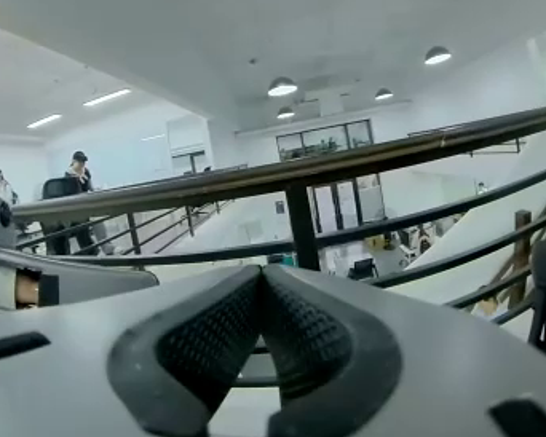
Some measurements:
Input: What distance is there between pixel (288, 176) and pixel (230, 179)? (in millimetres)
Output: 159 mm
Input: Of pixel (203, 291) and pixel (45, 216), which has the smaller depth?
Output: pixel (203, 291)
Input: For this image, determine the depth of pixel (114, 69). (in millimetres)
Output: 1841 mm
Input: Report the depth value at pixel (98, 51). (in millimetres)
Output: 1540 mm
Input: Kindly provide the distance between pixel (203, 291) and pixel (286, 244). (in millimetres)
Output: 626 mm
Input: How far is pixel (45, 216) located from pixel (98, 51)? (in millimetres)
Output: 1875 mm
